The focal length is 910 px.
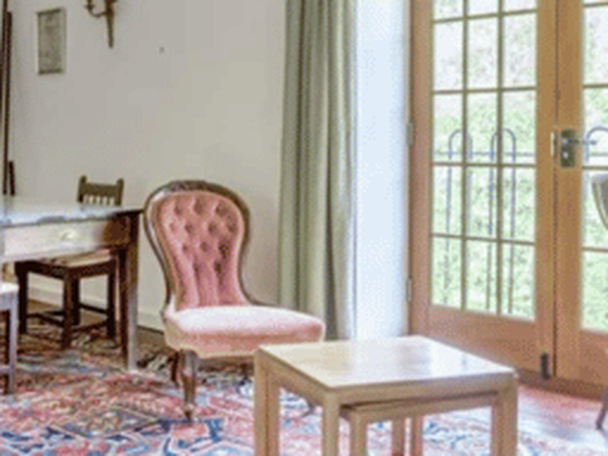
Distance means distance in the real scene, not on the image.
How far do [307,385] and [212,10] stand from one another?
2.97m

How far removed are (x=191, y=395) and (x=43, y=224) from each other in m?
1.01

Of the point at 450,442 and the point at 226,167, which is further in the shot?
the point at 226,167

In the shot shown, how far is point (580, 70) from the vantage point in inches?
171

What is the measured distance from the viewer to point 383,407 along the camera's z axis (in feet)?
8.97

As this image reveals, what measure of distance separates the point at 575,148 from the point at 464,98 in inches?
23.9

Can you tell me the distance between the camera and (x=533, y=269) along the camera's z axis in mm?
4563

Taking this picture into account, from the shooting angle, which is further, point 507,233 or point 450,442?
point 507,233

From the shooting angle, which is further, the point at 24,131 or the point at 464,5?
the point at 24,131

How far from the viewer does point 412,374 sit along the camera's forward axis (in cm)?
283

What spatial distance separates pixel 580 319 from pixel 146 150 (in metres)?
2.63

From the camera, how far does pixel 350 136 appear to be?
453 centimetres

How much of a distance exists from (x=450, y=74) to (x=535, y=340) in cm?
136

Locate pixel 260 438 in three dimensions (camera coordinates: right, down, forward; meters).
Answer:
(-0.16, 0.71, 3.09)

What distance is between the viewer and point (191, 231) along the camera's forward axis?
4.21 meters

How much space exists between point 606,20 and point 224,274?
2034 millimetres

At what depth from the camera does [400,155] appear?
15.9ft

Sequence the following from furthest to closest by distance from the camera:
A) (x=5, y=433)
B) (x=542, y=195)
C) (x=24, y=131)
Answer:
(x=24, y=131)
(x=542, y=195)
(x=5, y=433)

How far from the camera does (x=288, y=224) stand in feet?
15.3

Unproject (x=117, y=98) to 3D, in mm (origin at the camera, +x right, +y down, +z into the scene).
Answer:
(-1199, -833, 5692)

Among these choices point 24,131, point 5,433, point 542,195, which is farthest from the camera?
point 24,131

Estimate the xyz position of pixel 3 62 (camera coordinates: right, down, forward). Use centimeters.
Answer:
(-216, -119, 624)

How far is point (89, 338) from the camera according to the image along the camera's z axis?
4995 millimetres
